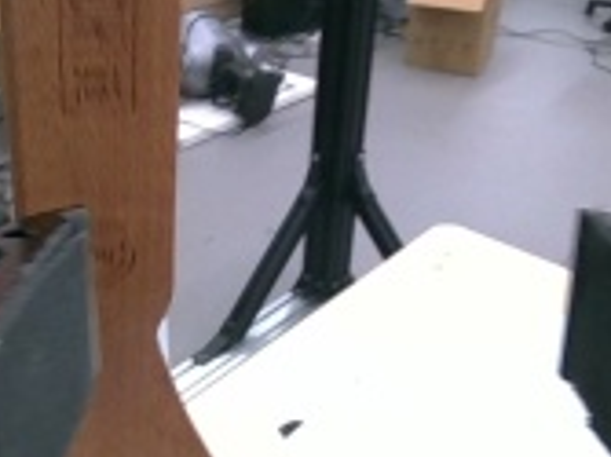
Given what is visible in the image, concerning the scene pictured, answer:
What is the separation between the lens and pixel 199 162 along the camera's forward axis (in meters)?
2.292

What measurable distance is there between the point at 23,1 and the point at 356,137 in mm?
1440

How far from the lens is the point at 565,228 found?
6.986ft

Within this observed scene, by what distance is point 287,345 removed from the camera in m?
0.652

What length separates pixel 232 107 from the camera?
8.338 ft

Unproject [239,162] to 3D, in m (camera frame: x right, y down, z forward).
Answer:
(-0.197, -0.192, 2.309)

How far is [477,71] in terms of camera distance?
309.8 cm

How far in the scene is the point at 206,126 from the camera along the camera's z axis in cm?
245.5

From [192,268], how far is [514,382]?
50.20 inches

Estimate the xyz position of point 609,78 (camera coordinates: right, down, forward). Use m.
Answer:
(1.160, -0.578, 3.132)

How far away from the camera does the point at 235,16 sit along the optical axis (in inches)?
133.50

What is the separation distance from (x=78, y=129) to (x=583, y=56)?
3.507 m

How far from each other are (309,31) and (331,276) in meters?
1.925

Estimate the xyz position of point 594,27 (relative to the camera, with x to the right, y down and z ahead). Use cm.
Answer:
(130.8, -91.9, 370.6)

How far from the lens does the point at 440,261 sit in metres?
0.774

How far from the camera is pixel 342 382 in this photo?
2.016 ft
